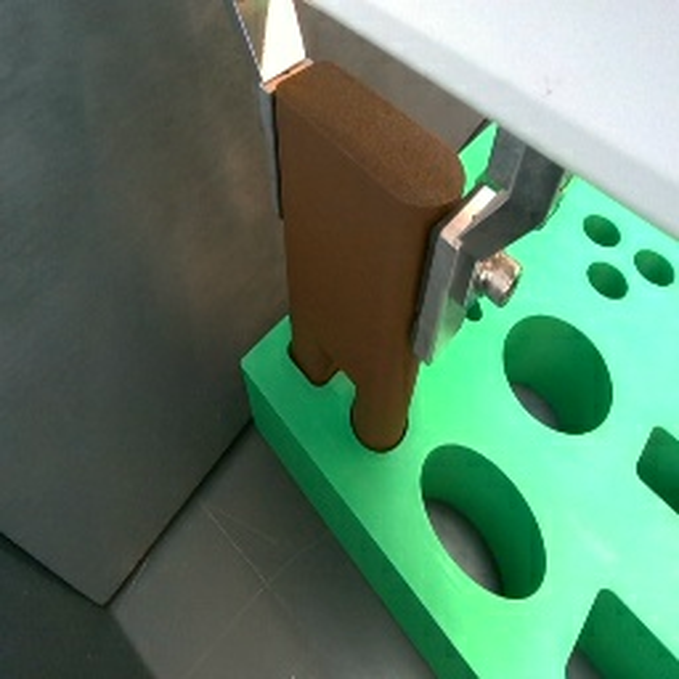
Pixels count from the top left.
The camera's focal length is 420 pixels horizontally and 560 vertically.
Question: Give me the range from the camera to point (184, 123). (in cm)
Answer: 21.6 centimetres

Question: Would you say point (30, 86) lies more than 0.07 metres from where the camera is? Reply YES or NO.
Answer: YES

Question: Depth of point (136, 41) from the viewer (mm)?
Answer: 202 millimetres

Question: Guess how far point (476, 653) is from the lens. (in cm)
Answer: 15.0 centimetres

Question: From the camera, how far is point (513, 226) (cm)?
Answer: 9.7 centimetres

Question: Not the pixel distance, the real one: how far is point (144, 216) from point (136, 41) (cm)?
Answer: 6.4 centimetres

